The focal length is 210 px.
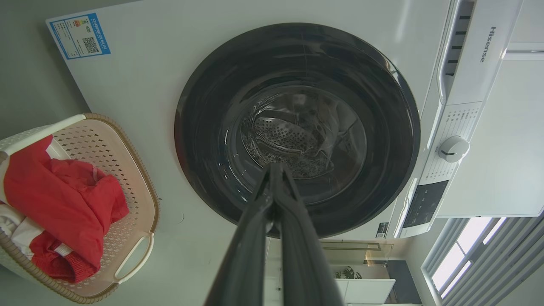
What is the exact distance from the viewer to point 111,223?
0.465 meters

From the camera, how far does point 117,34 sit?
14.09 inches

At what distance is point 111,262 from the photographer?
0.426m

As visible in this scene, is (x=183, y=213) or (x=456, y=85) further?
(x=183, y=213)

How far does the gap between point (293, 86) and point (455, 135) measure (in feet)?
1.201

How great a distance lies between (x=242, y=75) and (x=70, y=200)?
0.382 meters

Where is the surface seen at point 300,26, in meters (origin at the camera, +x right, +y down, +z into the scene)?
(0.045, -0.221, 0.329)

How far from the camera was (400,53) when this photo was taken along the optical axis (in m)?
0.334

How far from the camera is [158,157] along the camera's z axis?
0.478 meters

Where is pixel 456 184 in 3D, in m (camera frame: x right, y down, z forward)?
(0.517, 0.060, 0.564)

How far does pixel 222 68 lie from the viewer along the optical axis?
35.3 centimetres

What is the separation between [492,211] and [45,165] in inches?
44.44

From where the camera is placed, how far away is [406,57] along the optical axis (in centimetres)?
33.9

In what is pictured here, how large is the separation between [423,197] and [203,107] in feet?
1.904

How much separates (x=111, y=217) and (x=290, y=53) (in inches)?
19.14

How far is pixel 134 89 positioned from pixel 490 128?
2.652 feet

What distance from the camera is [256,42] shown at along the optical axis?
336mm

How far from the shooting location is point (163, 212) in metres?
0.580

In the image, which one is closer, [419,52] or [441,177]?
[419,52]

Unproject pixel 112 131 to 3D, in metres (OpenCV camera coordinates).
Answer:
(-0.314, -0.062, 0.396)
